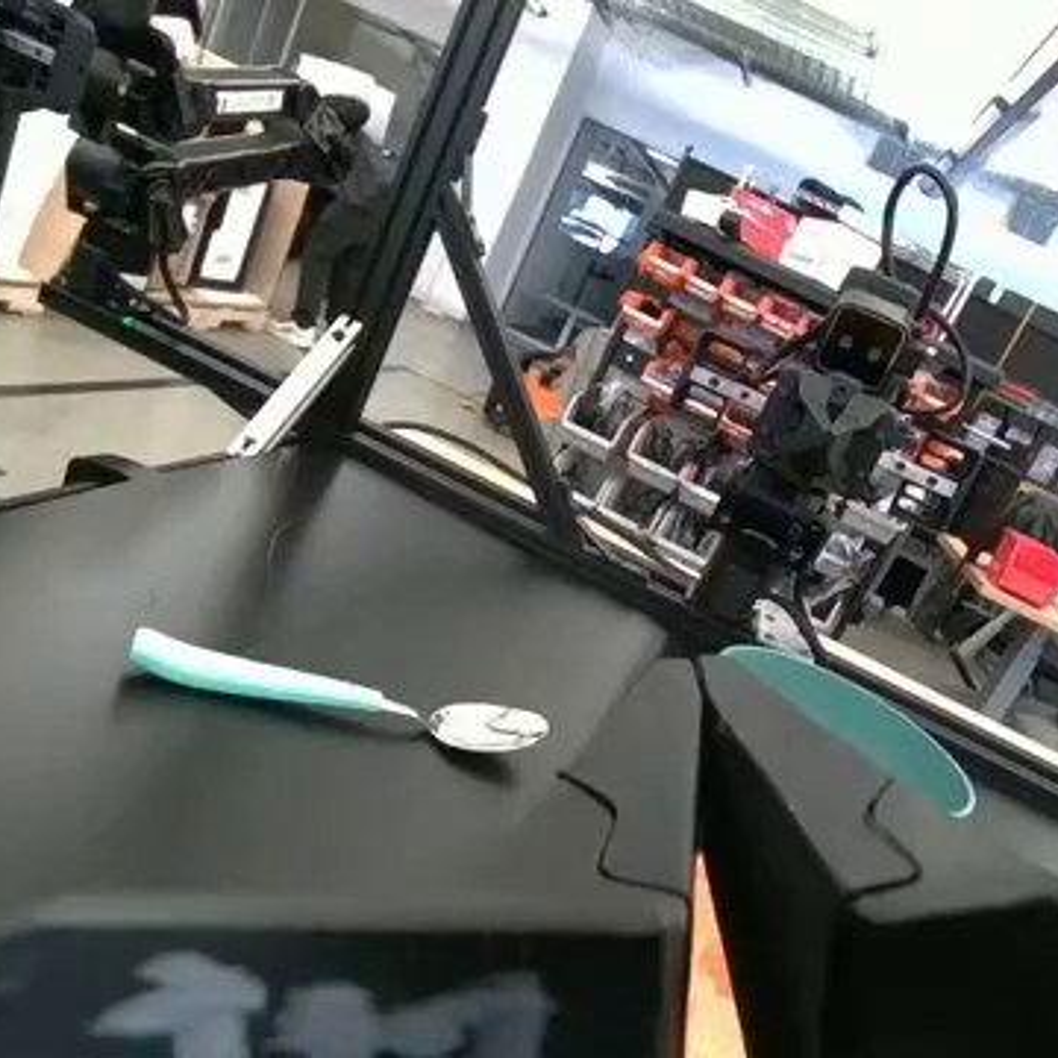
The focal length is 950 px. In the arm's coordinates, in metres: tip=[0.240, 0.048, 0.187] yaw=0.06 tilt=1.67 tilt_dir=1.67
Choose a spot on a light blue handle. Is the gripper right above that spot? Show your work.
Light blue handle: at (171, 659)
Going straight down, the gripper lands: below the picture
Gap right in the picture ~ -0.130 m
Gap up in the picture ~ 0.272 m
Picture right, in the arm's axes = (cos(yaw), sin(yaw)) = (cos(0.06), sin(0.06)) = (0.998, 0.060)
Picture up, in the arm's axes = (-sin(yaw), cos(yaw)) = (-0.060, 0.998)
Move = gap right * picture right + gap up * picture up = -0.130 * (0.998, 0.060) + 0.272 * (-0.060, 0.998) = (-0.146, 0.264) m
New position = tip + move = (0.240, 0.048) + (-0.146, 0.264) = (0.094, 0.312) m
Distance to move = sqrt((-0.146)**2 + 0.264**2) = 0.302 m
Lined up (within 0.02 m)? 0.302 >= 0.02, so no
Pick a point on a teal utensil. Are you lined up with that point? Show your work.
Teal utensil: at (480, 730)
Going straight down, the gripper lands: below the picture
Gap right in the picture ~ 0.005 m
Gap up in the picture ~ 0.321 m
Picture right, in the arm's axes = (cos(yaw), sin(yaw)) = (cos(0.06), sin(0.06)) = (0.998, 0.060)
Picture up, in the arm's axes = (-sin(yaw), cos(yaw)) = (-0.060, 0.998)
Move = gap right * picture right + gap up * picture up = 0.005 * (0.998, 0.060) + 0.321 * (-0.060, 0.998) = (-0.014, 0.321) m
New position = tip + move = (0.240, 0.048) + (-0.014, 0.321) = (0.226, 0.369) m
Distance to move = sqrt((-0.014)**2 + 0.321**2) = 0.321 m
Lined up (within 0.02 m)? 0.321 >= 0.02, so no
